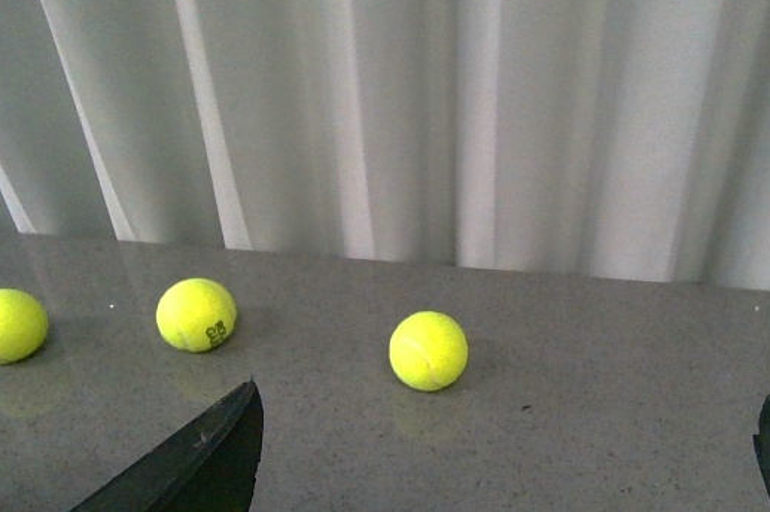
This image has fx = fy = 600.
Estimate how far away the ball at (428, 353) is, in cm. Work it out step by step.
Actual size ≈ 6.8 cm
Opposite edges: (428, 311), (428, 390)
Size in the image = 390 − 311 = 79 px
Distance from the camera = focal length × actual size / size in the image = 600 × 6.8 / 79 = 51.6 cm
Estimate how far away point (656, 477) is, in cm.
44.5
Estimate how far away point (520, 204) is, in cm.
67.8
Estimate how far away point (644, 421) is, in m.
0.49
